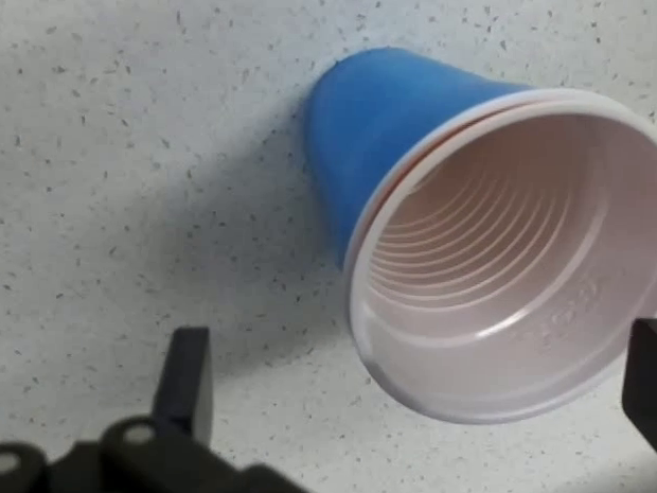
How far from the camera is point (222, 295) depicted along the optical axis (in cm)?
32.3

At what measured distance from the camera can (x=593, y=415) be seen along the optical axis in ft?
1.404

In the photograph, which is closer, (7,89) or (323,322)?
(7,89)

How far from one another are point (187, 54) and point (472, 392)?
14.9 cm

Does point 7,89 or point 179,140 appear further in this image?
point 179,140

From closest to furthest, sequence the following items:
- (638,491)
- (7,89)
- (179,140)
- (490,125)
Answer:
(490,125) < (7,89) < (179,140) < (638,491)

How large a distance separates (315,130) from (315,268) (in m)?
0.075

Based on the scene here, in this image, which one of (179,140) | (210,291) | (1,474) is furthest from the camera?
(210,291)

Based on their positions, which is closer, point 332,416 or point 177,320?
point 177,320

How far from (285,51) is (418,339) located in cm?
11.6

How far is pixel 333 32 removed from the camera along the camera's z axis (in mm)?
281

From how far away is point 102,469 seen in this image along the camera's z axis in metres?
0.109

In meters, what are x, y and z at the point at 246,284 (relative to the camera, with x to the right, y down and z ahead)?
(-0.035, 0.016, 0.324)

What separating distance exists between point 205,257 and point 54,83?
0.090 m

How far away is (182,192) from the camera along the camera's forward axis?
0.970 feet

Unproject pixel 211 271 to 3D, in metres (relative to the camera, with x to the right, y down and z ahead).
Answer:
(-0.049, 0.010, 0.317)

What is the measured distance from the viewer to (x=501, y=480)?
1.437 ft

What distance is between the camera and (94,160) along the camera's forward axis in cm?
28.0

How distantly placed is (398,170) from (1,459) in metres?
0.111

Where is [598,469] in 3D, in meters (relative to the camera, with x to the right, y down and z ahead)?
(0.153, 0.128, 0.453)

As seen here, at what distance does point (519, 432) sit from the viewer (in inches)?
16.56

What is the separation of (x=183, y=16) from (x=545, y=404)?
170mm

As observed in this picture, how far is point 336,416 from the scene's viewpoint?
379mm
